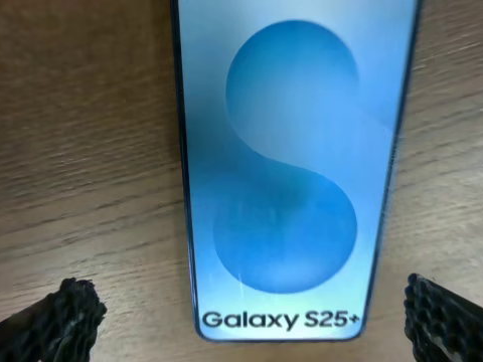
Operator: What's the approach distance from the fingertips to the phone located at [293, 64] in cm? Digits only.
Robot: 3.5
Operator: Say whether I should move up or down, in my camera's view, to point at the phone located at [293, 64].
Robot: up
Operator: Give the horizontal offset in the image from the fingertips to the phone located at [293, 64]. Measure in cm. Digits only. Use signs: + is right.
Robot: 1.3
